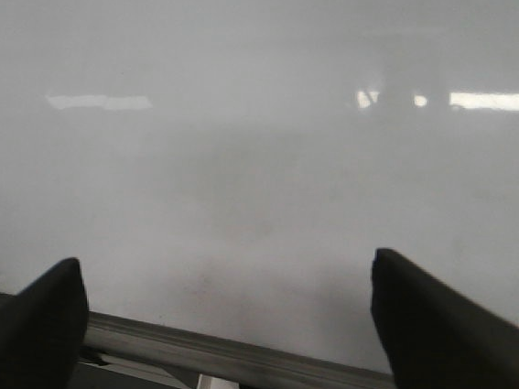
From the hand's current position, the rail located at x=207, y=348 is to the left.
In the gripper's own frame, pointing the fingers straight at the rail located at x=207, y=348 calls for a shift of 1.1 cm left and 9.3 cm down.
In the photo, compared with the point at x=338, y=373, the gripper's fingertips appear higher.
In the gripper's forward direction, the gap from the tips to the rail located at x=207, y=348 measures 7.8 cm.
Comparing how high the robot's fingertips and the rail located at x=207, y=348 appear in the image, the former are higher.
